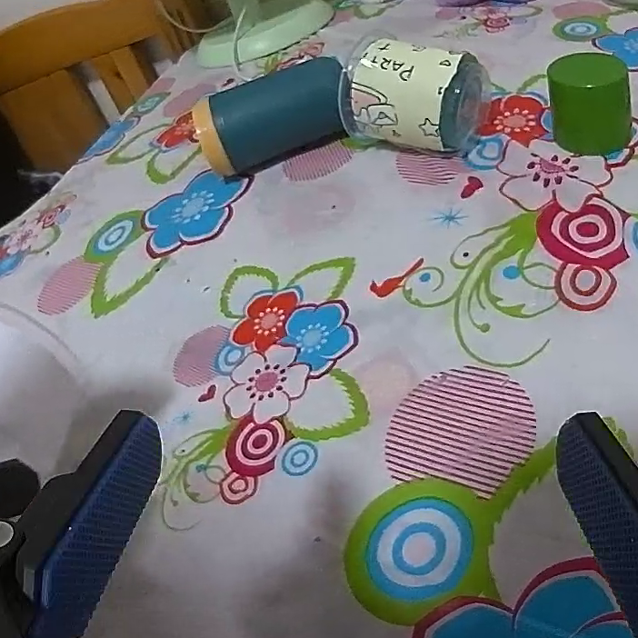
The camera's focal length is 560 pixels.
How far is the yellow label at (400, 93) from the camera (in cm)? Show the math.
Physical span ≈ 6.1 cm
Edge pixels: (392, 142), (410, 43)
Span in the image = √((410 - 392)² + (142 - 43)²) = 101 px
Distance from the camera = focal length · physical span / span in the image = 560 · 6.1 / 101 = 33.8 cm
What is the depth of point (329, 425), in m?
0.224
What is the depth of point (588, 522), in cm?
9.5
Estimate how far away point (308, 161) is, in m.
0.377
